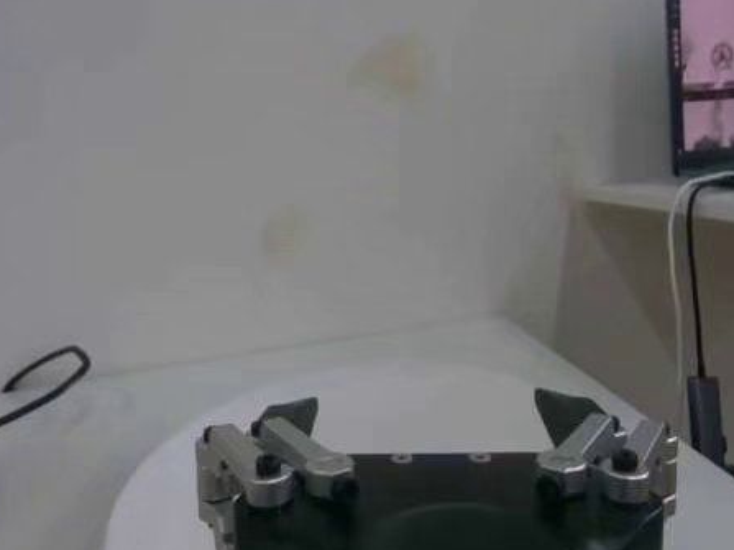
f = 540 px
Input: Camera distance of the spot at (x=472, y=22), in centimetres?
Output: roughly 64.3 cm
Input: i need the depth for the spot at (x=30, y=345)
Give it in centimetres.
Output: roughly 63.0 cm
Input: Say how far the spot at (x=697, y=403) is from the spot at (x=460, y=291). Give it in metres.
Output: roughly 0.311 m
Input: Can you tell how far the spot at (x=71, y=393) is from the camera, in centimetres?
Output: roughly 60.3 cm
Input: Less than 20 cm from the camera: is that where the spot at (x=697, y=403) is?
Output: nope
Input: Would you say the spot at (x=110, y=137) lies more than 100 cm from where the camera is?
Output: nope
